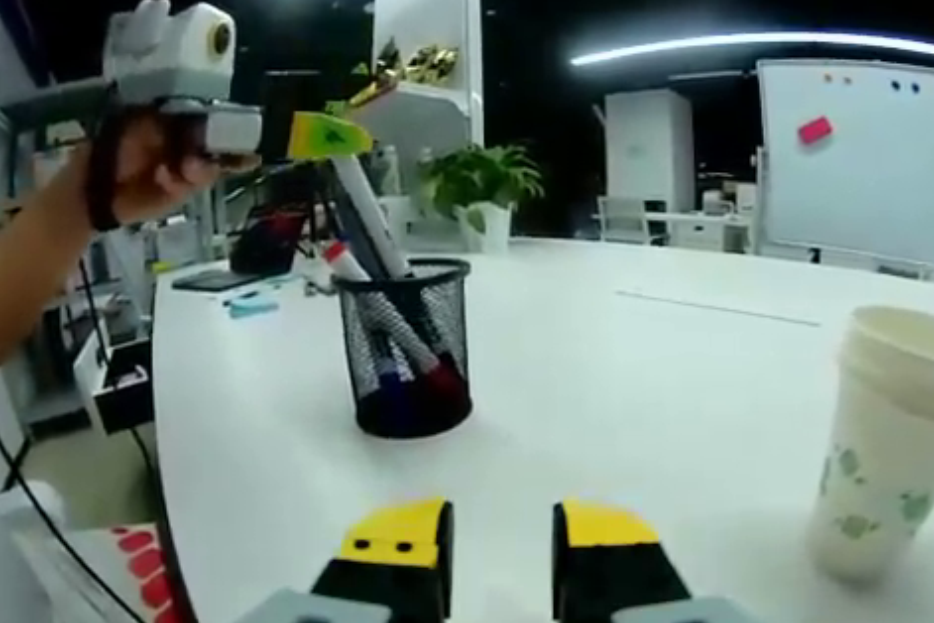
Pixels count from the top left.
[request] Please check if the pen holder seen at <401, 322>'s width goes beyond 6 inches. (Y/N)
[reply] N
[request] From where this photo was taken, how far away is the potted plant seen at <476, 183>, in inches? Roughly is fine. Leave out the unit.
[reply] 42
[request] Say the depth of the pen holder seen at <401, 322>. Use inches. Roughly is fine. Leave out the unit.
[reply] 9
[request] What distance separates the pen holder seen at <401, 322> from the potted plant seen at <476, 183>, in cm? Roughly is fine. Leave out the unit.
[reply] 89
